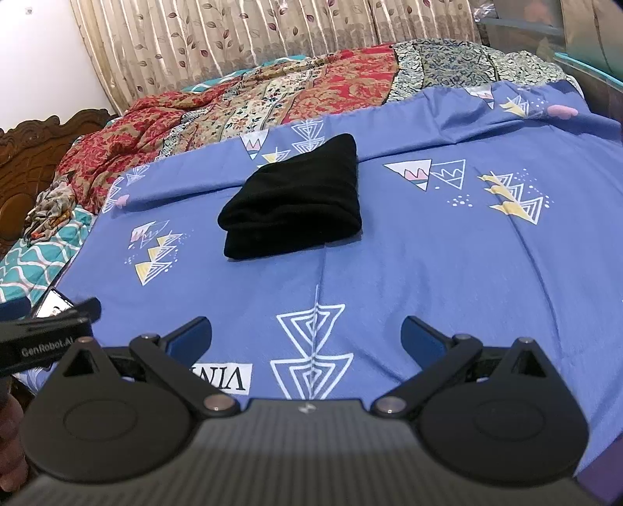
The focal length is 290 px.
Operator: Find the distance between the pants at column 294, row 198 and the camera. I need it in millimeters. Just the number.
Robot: 362
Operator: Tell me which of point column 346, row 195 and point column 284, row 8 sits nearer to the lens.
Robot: point column 346, row 195
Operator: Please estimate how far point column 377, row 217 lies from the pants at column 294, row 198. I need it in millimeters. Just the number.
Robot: 121
